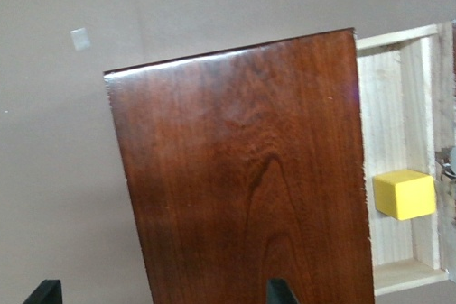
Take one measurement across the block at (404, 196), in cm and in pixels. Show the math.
Physical span ≈ 6.6 cm
Edges: (401, 170), (408, 219)
Span in pixels = sqrt((408 - 401)^2 + (219 - 170)^2) = 49 px
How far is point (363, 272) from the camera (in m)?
0.400
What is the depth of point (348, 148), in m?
0.370
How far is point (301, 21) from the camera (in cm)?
54.0
